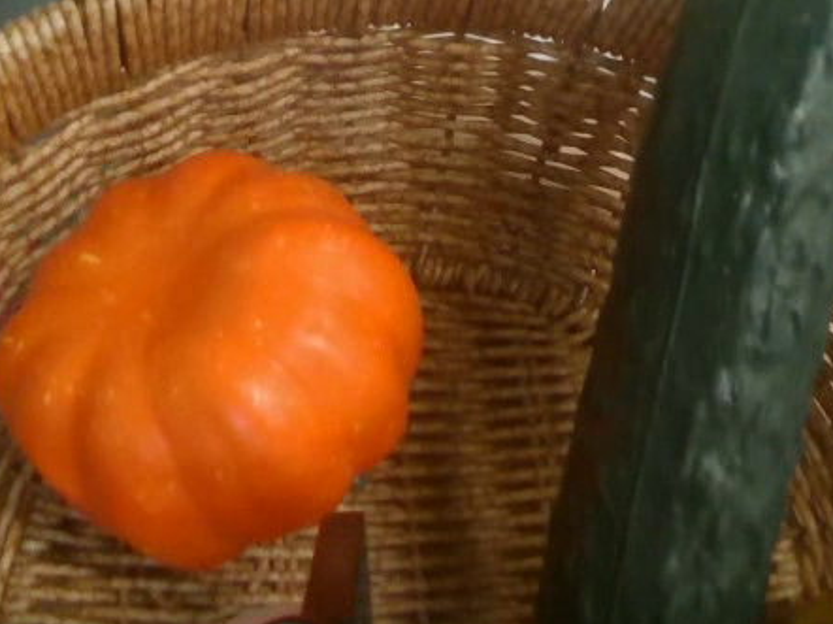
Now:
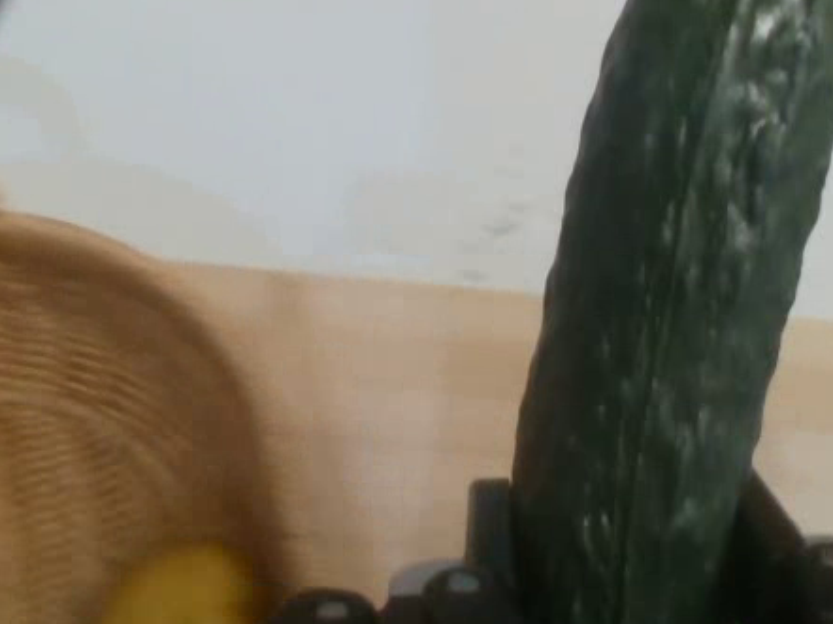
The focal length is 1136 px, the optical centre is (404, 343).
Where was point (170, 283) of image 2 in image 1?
out of view
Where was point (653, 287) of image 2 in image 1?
moved
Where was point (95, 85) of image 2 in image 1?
out of view
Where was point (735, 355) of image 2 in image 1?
moved
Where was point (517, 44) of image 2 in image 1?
out of view
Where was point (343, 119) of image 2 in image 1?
out of view
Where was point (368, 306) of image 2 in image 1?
out of view
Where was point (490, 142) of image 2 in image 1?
out of view
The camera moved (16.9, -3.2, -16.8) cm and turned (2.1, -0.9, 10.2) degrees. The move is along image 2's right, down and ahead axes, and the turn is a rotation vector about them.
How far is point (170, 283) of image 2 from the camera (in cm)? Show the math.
Same point in image 1: out of view, so can't triangulate
Estimated depth ~ 38.2 cm
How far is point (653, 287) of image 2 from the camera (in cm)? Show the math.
Same point in image 1: it moved, so can't triangulate
Estimated depth ~ 14.3 cm
